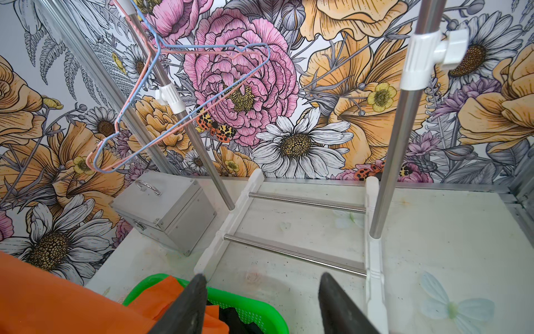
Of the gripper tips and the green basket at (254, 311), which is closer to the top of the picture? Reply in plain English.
The gripper tips are nearer the top of the picture than the green basket at (254, 311).
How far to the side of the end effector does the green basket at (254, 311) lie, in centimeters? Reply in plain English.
Lining my fingers up with the green basket at (254, 311) takes a sideways move of 1.5 cm to the left.
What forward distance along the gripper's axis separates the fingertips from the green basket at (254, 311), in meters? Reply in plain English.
The remaining forward travel before the fingers are even with the green basket at (254, 311) is 0.141 m.
